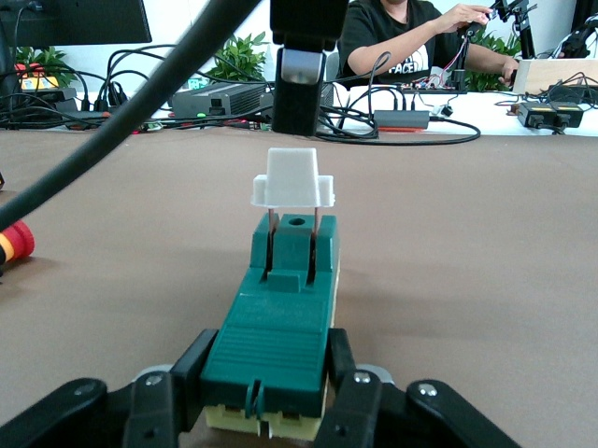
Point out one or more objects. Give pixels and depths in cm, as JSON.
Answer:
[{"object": "load switch", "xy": [279, 318], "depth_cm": 15.0}]

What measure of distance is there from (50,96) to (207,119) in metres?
0.421

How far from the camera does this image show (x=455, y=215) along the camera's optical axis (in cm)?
31.0

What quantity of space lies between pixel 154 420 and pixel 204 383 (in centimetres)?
3.8

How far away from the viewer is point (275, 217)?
0.650 ft

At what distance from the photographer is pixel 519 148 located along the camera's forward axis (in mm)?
492

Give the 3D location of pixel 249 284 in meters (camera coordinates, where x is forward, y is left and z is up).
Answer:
(0.171, 0.025, -0.026)

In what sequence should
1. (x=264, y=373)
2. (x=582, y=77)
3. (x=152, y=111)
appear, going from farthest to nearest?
(x=582, y=77) > (x=264, y=373) > (x=152, y=111)

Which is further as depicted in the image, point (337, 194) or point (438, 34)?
point (438, 34)

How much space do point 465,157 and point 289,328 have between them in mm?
405

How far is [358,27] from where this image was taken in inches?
47.70

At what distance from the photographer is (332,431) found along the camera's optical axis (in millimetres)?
86

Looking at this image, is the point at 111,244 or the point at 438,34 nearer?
the point at 111,244

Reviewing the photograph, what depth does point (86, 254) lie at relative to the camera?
0.857ft

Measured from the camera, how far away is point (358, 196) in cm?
35.2

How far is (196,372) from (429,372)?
0.331 ft

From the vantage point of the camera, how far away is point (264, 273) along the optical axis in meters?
0.181

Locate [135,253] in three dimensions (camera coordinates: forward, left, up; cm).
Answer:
(26.2, 12.0, -1.8)
